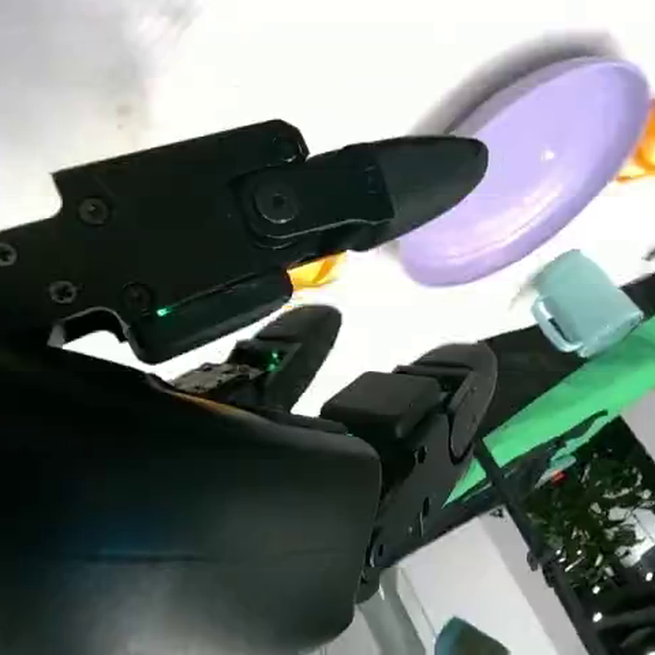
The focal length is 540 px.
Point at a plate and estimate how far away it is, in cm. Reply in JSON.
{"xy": [554, 164], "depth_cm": 38.9}
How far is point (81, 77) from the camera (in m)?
0.19
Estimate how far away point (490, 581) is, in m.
2.03
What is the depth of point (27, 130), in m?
0.19
